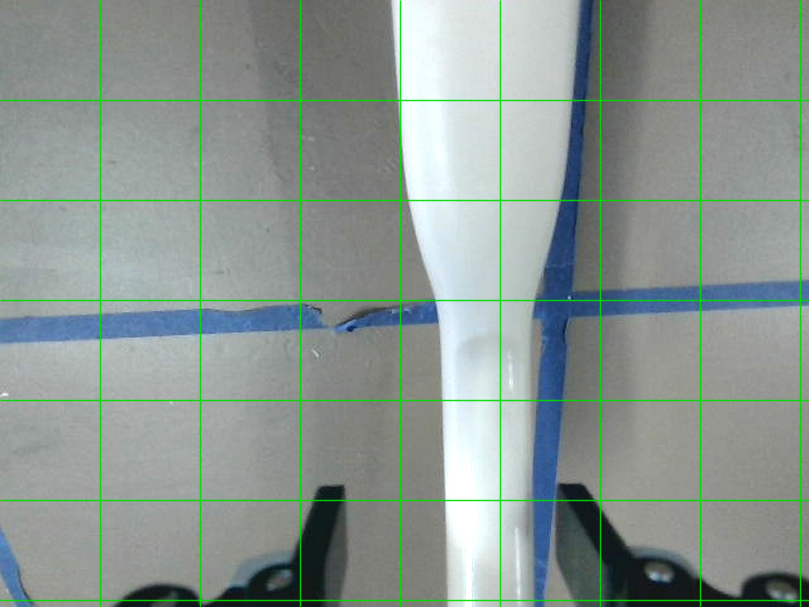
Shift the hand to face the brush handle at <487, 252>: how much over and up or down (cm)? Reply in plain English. That's 0.7 cm right and 7.3 cm up.
